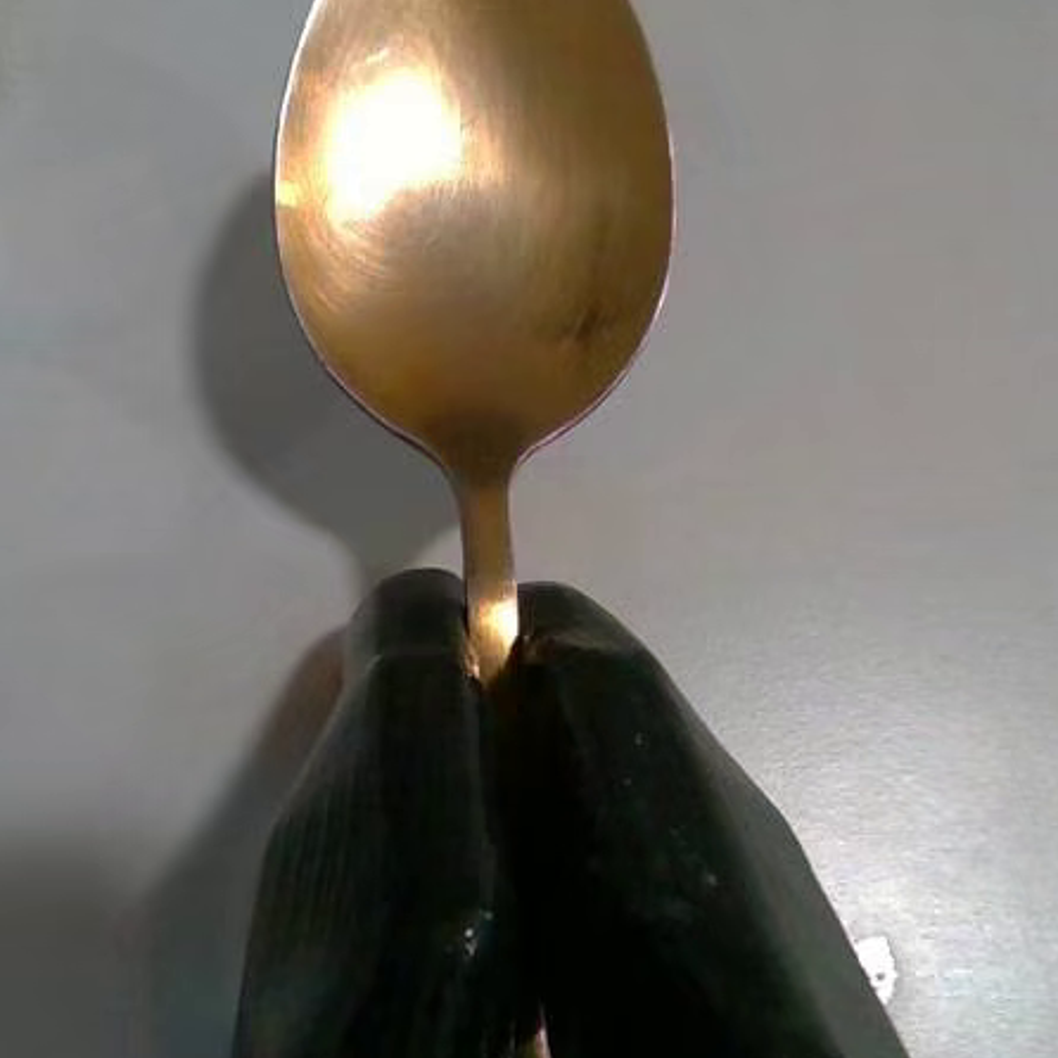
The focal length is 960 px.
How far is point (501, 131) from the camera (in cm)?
10.3
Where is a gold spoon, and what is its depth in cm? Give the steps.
Position in the image: (470, 228)
Edges: (307, 334), (646, 334)
Size in pixels = 646 - 307 = 339 px
Real size ~ 3.7 cm
Distance = focal length * real size / size in pixels = 960 * 3.7 / 339 = 10.5 cm
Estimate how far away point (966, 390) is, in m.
0.13
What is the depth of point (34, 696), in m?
0.11
